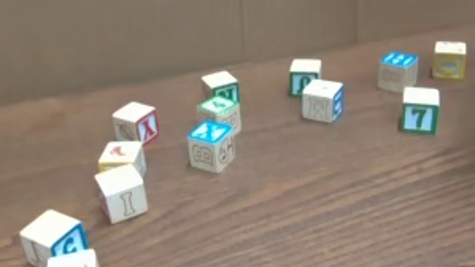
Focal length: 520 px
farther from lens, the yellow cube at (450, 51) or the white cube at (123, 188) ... yellow cube
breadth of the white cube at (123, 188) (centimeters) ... 3.3
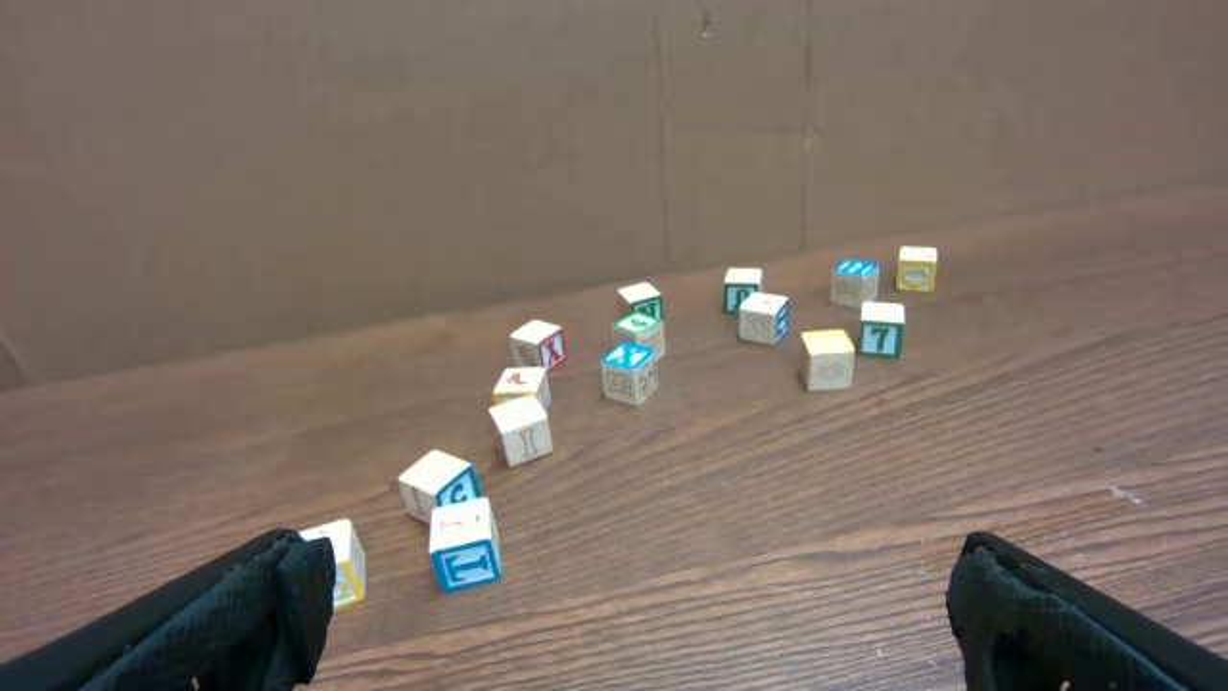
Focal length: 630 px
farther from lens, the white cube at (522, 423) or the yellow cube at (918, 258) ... yellow cube
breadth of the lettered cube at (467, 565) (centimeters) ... 3.3
